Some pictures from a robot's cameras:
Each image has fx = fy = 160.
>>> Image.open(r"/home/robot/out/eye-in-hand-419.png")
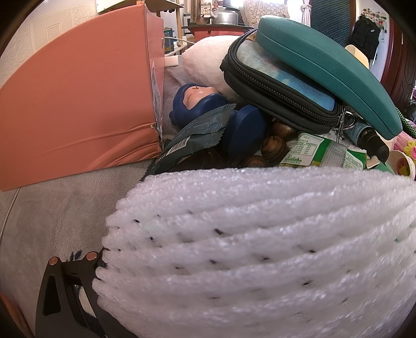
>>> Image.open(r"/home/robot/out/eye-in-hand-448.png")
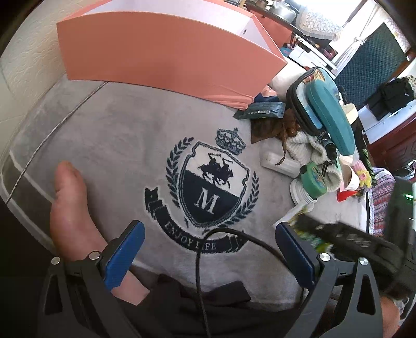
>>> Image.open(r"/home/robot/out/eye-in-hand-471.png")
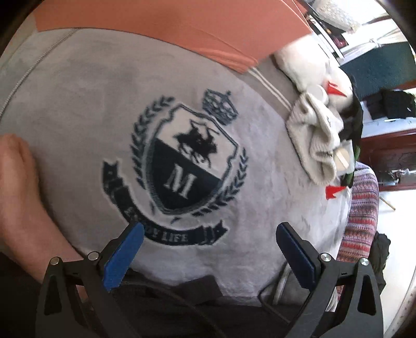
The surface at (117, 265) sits 2.5 inches from the camera.
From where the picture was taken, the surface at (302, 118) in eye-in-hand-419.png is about 6.2 inches away.
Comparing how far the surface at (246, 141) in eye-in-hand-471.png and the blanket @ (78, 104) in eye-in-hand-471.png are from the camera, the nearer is the blanket @ (78, 104) in eye-in-hand-471.png.
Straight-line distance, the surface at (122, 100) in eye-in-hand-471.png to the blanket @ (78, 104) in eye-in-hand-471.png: 2.2 inches.
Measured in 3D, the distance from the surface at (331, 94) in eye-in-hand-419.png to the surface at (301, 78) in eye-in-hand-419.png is 2.1 inches.
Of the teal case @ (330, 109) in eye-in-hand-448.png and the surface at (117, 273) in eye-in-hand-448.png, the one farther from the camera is the teal case @ (330, 109) in eye-in-hand-448.png.
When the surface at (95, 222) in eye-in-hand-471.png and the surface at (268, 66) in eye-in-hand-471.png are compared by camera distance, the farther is the surface at (268, 66) in eye-in-hand-471.png.
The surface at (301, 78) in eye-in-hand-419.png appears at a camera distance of 6.5 inches.
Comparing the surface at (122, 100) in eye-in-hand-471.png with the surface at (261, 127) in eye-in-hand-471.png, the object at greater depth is the surface at (261, 127) in eye-in-hand-471.png.
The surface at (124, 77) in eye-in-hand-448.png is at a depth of 8.4 inches.
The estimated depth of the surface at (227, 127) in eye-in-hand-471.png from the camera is 8.0 inches.
